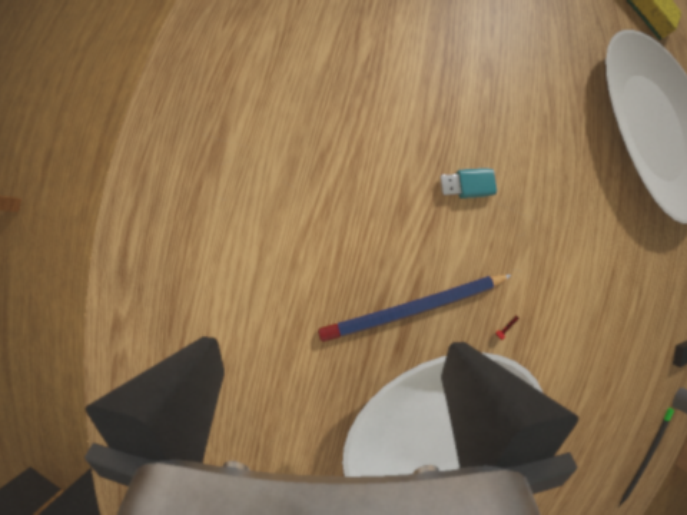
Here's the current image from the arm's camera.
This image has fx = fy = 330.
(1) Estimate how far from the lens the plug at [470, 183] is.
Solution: About 191 mm.
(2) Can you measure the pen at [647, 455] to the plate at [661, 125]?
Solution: About 340 mm.
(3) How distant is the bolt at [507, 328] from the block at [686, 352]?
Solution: About 237 mm.
